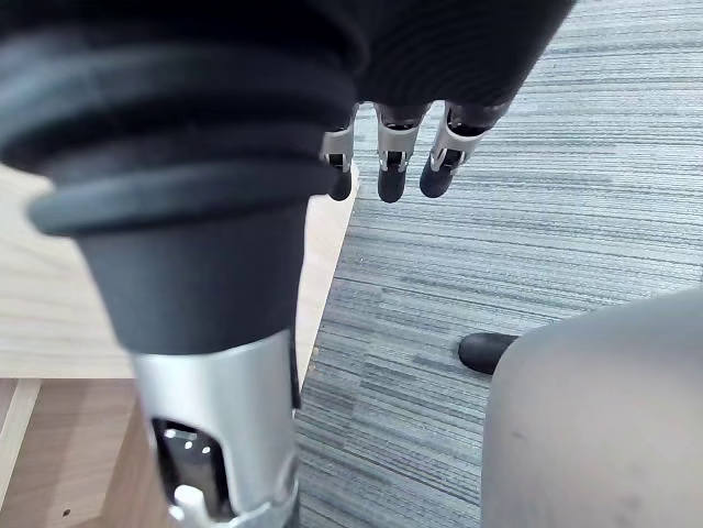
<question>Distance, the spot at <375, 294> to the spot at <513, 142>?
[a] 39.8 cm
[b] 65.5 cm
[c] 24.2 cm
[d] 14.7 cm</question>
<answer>a</answer>
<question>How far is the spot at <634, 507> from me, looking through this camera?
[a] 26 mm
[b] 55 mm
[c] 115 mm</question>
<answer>c</answer>
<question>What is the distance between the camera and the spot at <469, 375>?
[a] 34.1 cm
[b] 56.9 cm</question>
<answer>b</answer>
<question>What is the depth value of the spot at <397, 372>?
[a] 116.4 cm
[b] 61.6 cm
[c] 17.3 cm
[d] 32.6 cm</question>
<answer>b</answer>
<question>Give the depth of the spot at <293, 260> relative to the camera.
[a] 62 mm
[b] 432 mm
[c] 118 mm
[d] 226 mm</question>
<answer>a</answer>
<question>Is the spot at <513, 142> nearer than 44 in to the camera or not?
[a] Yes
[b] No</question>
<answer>a</answer>
